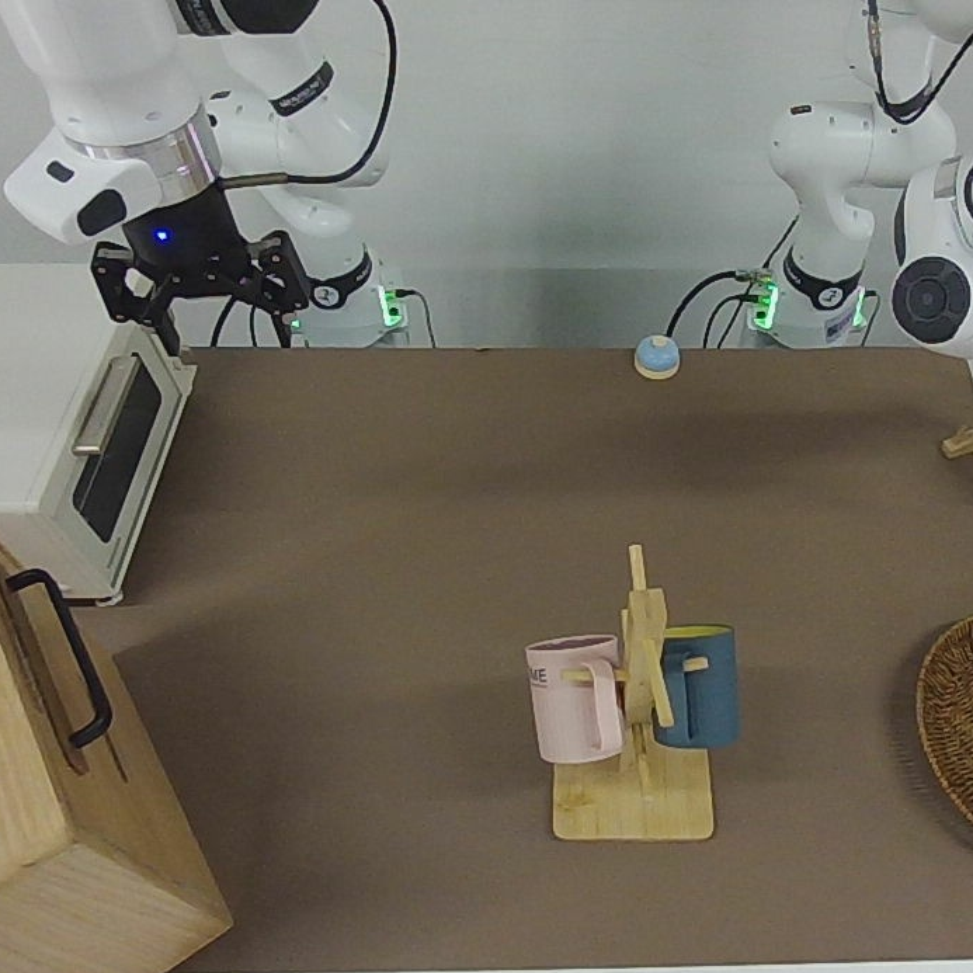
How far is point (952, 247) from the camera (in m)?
0.718
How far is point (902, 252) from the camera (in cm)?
78.3
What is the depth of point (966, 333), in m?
0.719
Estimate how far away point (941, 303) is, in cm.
71.4
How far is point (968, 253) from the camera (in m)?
0.722
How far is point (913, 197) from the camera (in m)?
0.762
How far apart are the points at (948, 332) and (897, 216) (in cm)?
13.6
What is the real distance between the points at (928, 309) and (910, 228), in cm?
8.9
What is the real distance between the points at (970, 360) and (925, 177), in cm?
18.4
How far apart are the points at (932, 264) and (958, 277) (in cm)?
2.4
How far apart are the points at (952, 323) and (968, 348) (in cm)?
4.0
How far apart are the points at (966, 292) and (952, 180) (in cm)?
11.0
